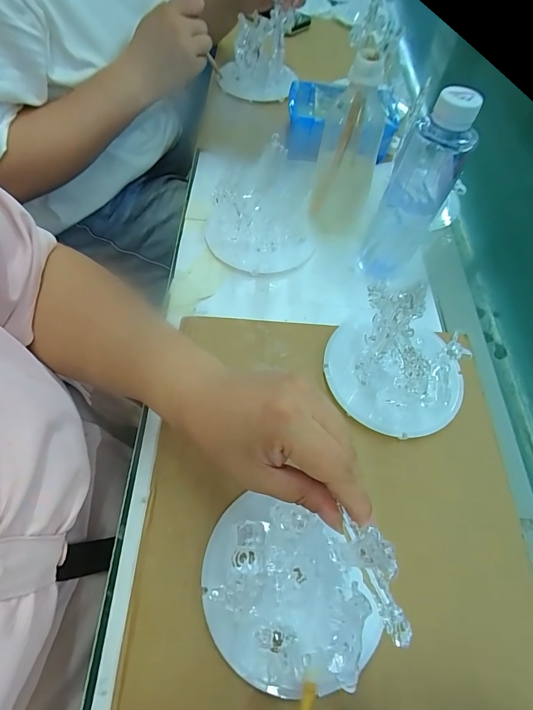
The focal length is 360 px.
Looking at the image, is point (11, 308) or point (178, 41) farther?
point (178, 41)

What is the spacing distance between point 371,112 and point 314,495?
337 millimetres

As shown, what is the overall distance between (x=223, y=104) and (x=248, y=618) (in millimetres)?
767

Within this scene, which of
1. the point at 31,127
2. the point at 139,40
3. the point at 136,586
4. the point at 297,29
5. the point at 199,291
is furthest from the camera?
the point at 297,29

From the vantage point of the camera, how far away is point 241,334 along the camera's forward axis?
14.64 inches

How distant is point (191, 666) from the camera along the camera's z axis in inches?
9.55

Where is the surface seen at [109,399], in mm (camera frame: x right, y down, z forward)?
(-177, 50, 410)

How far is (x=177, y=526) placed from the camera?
0.279 m

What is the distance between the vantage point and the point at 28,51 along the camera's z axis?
38.3 cm

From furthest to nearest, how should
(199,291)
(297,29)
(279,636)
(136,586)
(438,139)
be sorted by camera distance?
(297,29) → (199,291) → (438,139) → (136,586) → (279,636)

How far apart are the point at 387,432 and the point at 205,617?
0.197 m

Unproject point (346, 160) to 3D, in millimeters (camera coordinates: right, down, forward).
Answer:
(87, -213, 398)

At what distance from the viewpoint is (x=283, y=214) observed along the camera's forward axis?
420 mm

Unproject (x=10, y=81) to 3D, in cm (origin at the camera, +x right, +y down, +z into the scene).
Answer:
(-27.5, -29.5, 39.0)

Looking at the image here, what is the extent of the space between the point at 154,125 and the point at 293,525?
601 millimetres

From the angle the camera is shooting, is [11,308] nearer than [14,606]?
No

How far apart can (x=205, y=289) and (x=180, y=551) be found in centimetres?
25.2

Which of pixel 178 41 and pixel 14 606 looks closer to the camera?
pixel 14 606

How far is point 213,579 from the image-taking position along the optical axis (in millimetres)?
257

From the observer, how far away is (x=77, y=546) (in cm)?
28.3

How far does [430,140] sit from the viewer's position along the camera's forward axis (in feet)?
0.970

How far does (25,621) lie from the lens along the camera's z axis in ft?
0.627

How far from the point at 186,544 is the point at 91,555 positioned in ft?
0.277
